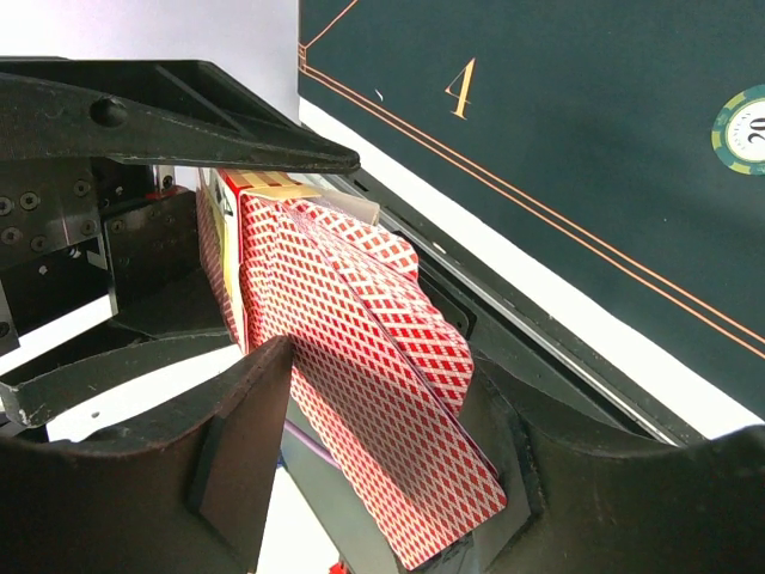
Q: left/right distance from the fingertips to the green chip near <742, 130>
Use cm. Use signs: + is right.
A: 17.3
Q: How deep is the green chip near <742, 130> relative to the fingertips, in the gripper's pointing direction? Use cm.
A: 11.4
